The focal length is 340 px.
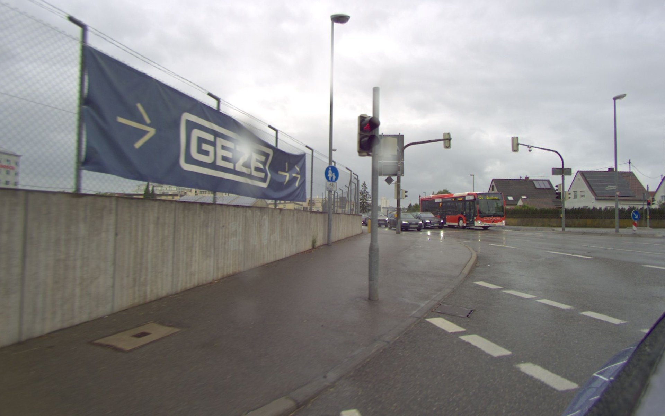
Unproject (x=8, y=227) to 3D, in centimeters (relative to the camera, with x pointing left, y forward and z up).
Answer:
(304, 328, -22)

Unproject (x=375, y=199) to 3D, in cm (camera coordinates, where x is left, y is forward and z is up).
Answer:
(-76, 543, 7)

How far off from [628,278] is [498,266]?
2451mm

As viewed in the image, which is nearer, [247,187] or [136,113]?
[136,113]

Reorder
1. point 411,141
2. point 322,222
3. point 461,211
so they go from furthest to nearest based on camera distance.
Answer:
point 461,211 > point 411,141 > point 322,222

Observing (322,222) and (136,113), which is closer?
(136,113)

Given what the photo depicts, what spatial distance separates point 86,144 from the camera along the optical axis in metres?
4.09

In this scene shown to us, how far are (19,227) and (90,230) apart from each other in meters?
0.72

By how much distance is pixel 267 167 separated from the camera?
8.38 metres

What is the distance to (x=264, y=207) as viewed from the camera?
7.89 metres

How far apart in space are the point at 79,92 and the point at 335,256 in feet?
21.8

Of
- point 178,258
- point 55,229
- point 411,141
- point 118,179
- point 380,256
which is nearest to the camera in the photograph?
point 55,229

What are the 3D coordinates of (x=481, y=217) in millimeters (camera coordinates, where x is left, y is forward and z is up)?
(-12160, 27154, -1055)

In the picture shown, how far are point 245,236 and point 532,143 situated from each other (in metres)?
23.5

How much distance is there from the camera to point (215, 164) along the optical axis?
253 inches

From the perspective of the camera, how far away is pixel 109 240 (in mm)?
4252

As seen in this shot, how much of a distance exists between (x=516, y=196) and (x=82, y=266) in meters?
84.4

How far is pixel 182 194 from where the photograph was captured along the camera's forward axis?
5.55m

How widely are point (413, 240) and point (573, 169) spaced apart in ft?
59.3

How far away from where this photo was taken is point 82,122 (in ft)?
13.4

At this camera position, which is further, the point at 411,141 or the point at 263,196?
the point at 411,141

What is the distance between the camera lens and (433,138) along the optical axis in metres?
22.2

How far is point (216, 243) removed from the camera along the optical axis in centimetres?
632
